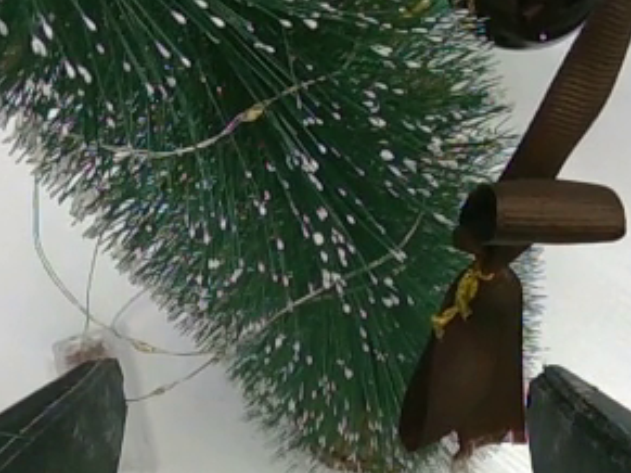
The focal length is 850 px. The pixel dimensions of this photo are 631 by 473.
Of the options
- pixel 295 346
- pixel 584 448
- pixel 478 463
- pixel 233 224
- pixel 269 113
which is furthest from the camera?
pixel 478 463

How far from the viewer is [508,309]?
0.590ft

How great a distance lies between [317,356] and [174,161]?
80mm

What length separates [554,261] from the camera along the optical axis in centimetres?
45.9

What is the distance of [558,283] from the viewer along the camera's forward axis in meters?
0.453

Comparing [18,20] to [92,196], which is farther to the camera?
[92,196]

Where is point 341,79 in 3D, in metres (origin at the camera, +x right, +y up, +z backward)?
(0.004, 0.025, -0.138)

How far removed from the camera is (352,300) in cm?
18.1

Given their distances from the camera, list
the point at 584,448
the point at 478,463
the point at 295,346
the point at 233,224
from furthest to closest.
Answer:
the point at 478,463
the point at 295,346
the point at 233,224
the point at 584,448

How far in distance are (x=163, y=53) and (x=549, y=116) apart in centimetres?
6.5

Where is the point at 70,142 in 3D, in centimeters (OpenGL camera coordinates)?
(-4.0, 1.5, -13.8)

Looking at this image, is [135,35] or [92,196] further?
[92,196]

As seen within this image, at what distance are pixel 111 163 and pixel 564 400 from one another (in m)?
0.082

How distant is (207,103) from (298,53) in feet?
0.052

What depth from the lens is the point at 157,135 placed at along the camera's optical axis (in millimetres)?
137

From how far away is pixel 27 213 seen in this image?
47.8 cm

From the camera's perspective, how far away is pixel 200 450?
1.345 ft

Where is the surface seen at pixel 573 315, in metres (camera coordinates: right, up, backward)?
(0.135, -0.042, -0.443)

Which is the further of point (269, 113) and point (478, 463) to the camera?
point (478, 463)

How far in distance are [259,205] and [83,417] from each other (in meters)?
0.050

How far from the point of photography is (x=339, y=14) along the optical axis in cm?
12.9

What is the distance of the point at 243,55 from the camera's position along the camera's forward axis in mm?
127

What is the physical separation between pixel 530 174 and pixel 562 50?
0.414 metres
